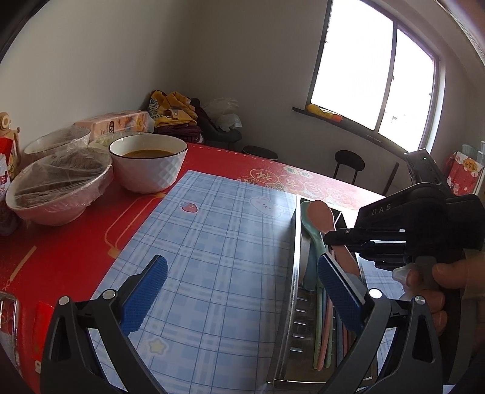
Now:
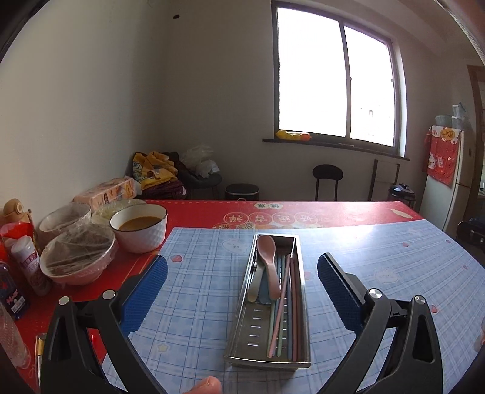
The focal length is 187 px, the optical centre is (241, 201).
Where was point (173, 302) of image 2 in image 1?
[179, 271]
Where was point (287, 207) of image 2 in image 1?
[317, 179]
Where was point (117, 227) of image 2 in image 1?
[117, 153]
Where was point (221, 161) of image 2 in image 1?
[244, 119]
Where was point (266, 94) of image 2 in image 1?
[306, 64]
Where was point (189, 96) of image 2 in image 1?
[225, 47]
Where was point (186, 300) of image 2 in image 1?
[200, 270]
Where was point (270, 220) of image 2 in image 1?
[302, 187]
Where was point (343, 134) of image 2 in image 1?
[372, 127]
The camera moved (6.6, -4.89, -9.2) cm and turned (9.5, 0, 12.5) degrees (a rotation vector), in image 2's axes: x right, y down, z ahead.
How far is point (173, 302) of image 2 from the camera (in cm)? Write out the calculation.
Match in image 1: (179, 271)
Lens distortion: too large to triangulate
Depth ~ 26.1 cm
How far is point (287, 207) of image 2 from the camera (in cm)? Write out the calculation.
Match in image 1: (317, 179)
Lens distortion: too large to triangulate
Depth ~ 63.8 cm
